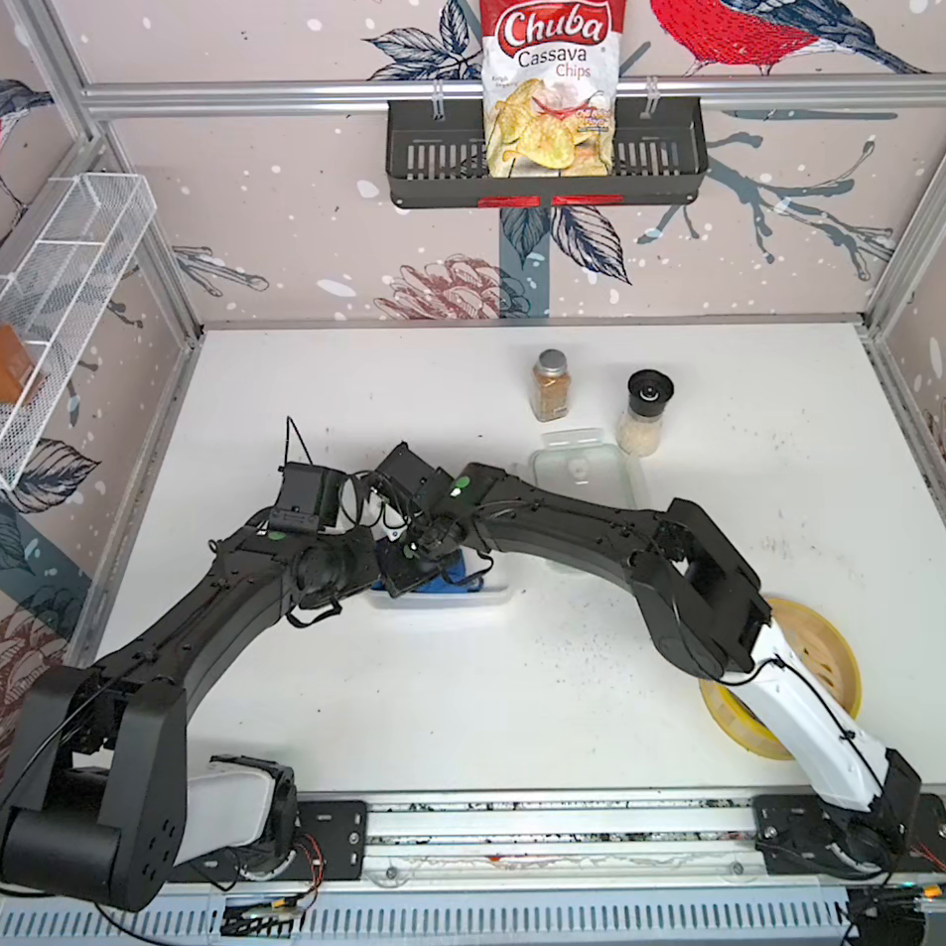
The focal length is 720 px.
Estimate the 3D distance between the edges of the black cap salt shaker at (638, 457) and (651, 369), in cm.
13.6
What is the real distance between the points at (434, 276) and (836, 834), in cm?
92.4
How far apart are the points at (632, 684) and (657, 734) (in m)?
0.058
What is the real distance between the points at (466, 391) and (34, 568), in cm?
61.2
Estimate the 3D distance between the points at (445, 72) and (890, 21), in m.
0.573
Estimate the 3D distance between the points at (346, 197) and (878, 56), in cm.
76.0
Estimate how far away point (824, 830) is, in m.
0.746
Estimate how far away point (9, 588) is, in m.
0.825
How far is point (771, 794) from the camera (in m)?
0.766
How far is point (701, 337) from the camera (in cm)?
124.6
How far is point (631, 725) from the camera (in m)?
0.828
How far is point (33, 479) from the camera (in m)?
0.878
